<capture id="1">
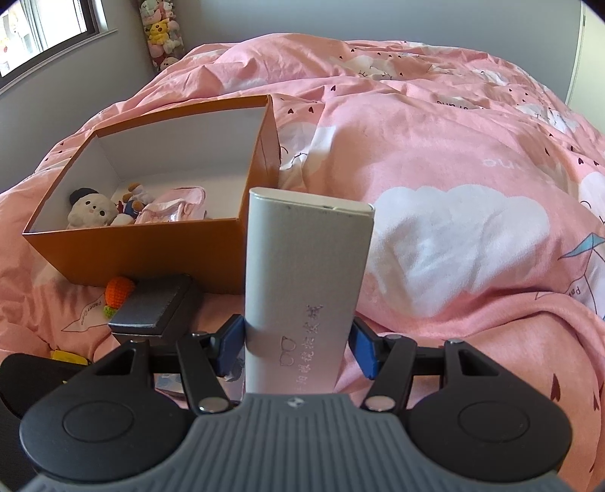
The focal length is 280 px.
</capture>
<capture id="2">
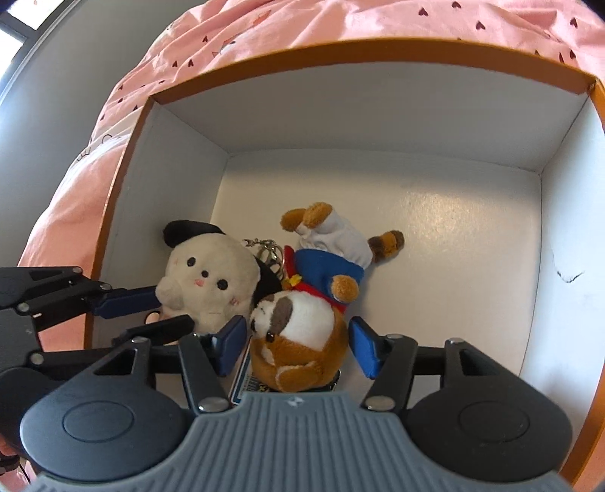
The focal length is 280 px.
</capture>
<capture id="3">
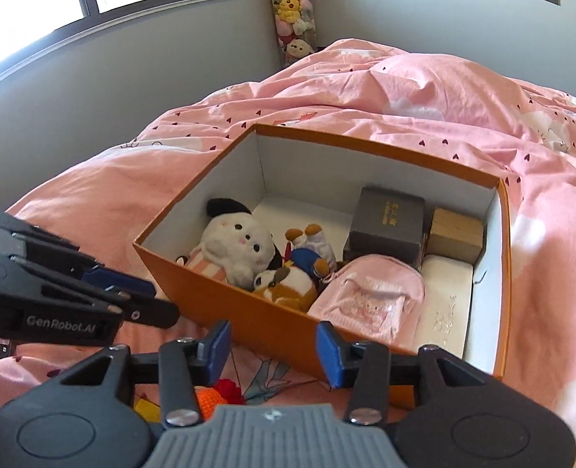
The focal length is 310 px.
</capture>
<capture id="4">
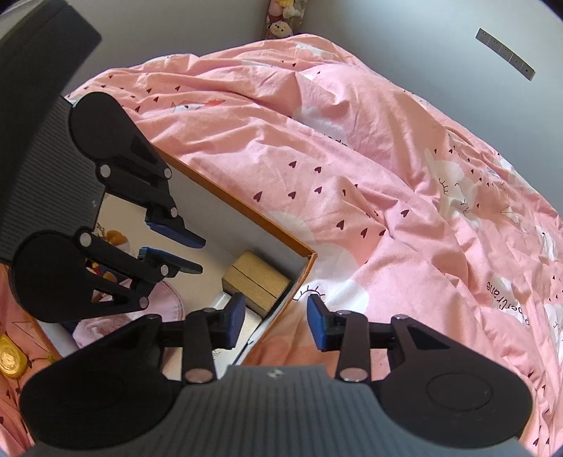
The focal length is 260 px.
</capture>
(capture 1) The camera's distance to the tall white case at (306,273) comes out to 11 centimeters.
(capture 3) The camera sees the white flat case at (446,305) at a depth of 26 centimeters.
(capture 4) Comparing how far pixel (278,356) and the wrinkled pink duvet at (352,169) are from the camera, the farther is the wrinkled pink duvet at (352,169).
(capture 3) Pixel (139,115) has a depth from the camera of 133 centimeters.
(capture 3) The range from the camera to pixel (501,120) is 48 centimeters.
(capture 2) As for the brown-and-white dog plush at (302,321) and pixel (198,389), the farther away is the brown-and-white dog plush at (302,321).
